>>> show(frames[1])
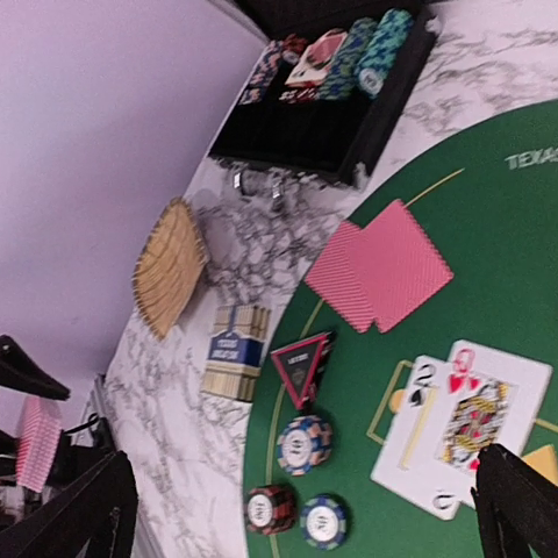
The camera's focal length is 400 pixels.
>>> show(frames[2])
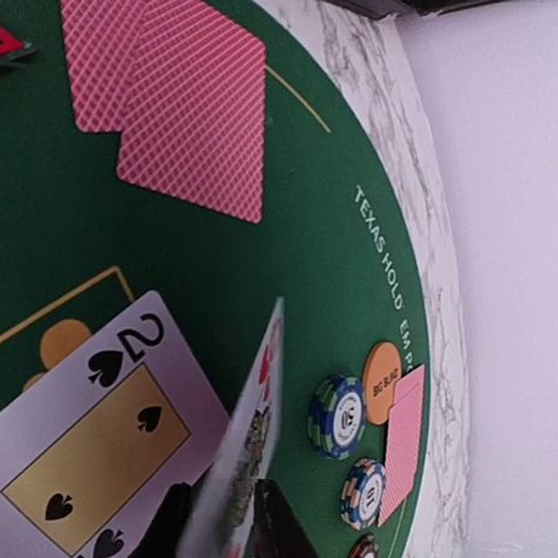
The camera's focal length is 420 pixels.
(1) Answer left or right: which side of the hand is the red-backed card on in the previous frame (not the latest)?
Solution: right
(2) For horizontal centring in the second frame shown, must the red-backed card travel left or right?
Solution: right
